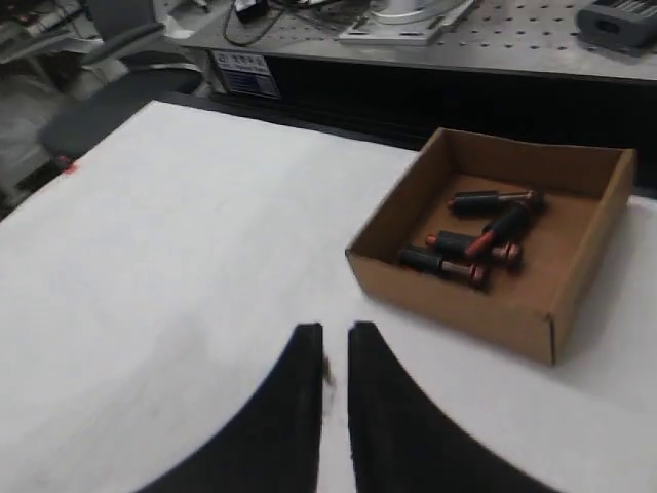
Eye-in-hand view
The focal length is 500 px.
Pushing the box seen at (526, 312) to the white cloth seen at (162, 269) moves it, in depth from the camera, farther
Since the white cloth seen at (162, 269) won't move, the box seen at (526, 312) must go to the left in the image to meet it.
